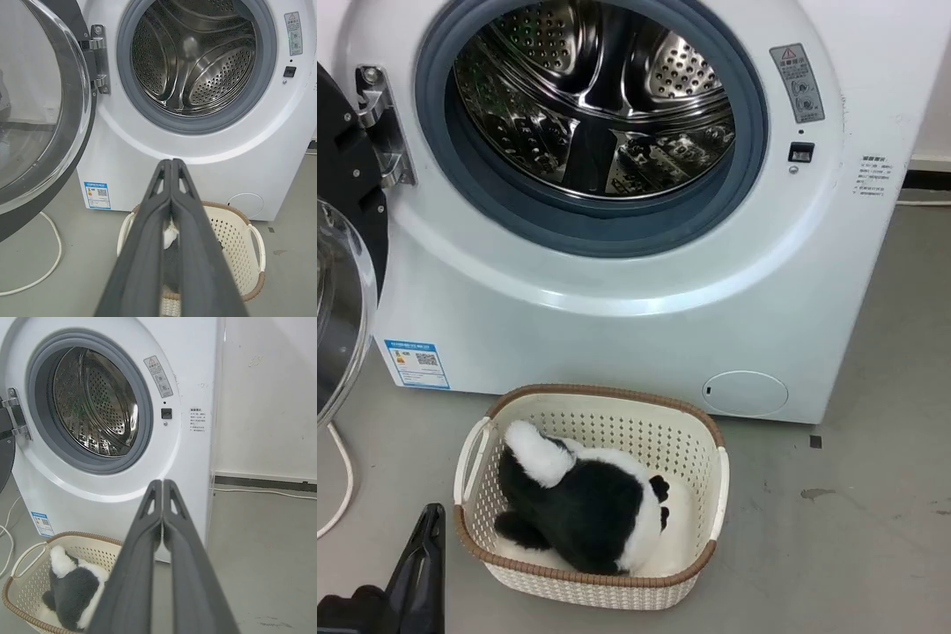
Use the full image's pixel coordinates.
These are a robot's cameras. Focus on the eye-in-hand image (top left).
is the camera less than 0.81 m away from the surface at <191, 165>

yep

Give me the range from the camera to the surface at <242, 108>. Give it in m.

~0.496 m

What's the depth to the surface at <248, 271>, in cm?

~44.6 cm

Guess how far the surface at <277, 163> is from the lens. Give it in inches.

~21.2 in

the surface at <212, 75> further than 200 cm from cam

nope

